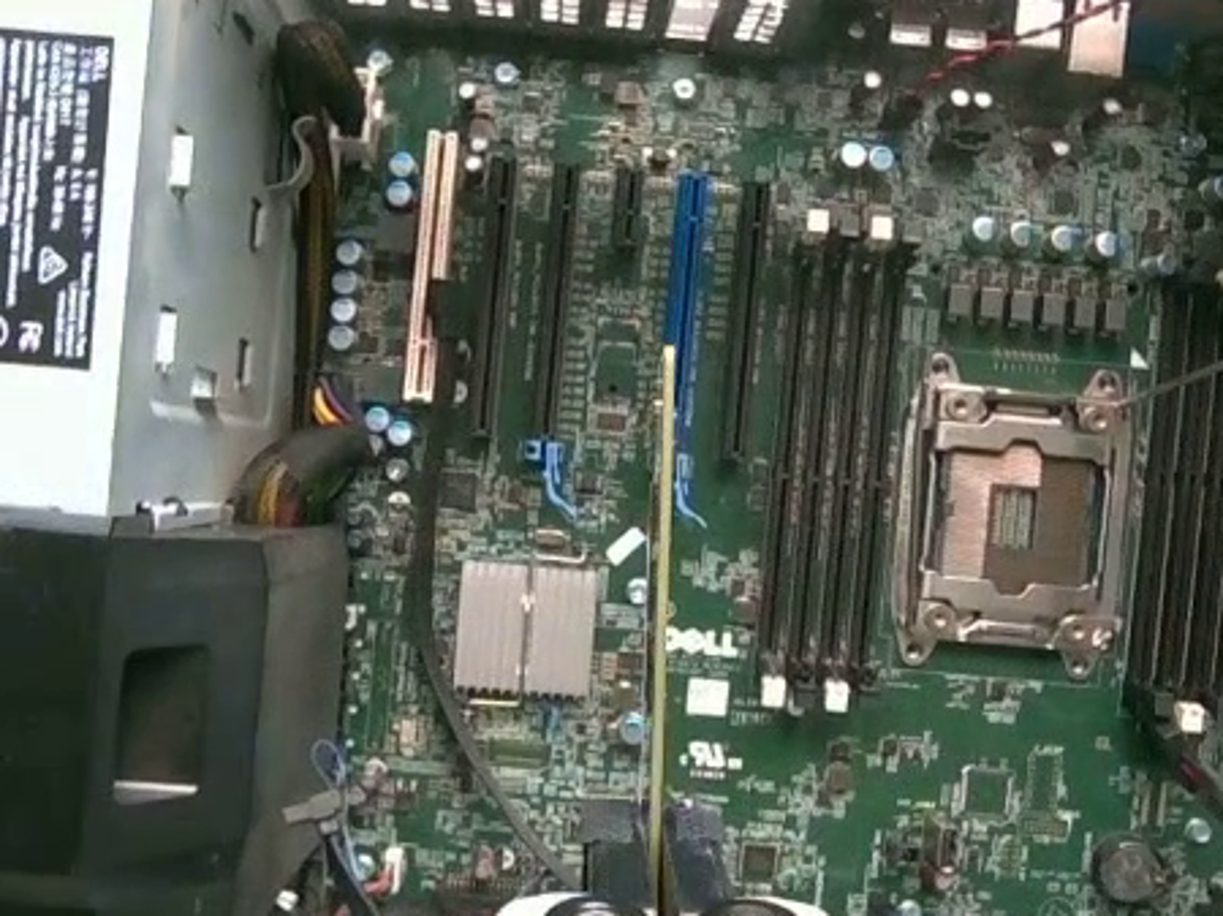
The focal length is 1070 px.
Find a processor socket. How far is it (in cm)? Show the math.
Pixel: (1015, 474)
Opposite edges: (1002, 641), (1023, 392)
Size in pixels = √((1023 - 1002)² + (641 - 392)²) = 250 px
Real size ≈ 8.2 cm
Depth = focal length × real size / size in pixels = 1070 × 8.2 / 250 = 35.1 cm
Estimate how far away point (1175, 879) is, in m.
0.35
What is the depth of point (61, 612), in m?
0.20
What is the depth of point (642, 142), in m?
0.35
